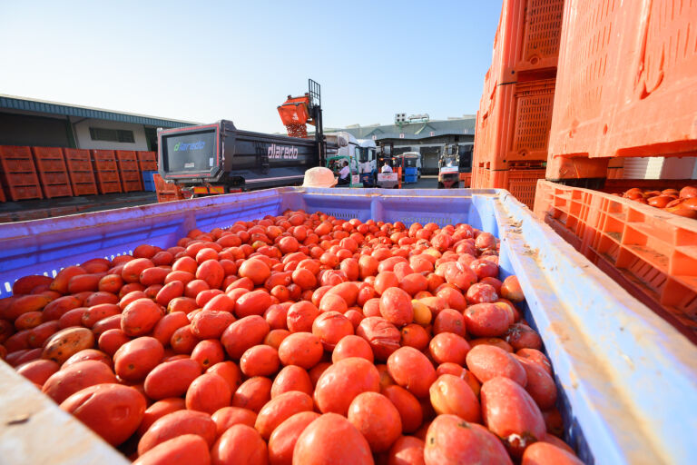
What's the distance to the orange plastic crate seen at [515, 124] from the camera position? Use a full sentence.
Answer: The depth at the orange plastic crate seen at [515, 124] is 3.95 metres.
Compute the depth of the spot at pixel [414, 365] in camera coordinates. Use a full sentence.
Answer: The estimated depth of the spot at pixel [414, 365] from the camera is 2.13 metres.
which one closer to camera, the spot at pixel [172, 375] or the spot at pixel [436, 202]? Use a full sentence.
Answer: When the spot at pixel [172, 375] and the spot at pixel [436, 202] are compared by distance to the camera, the closer is the spot at pixel [172, 375].
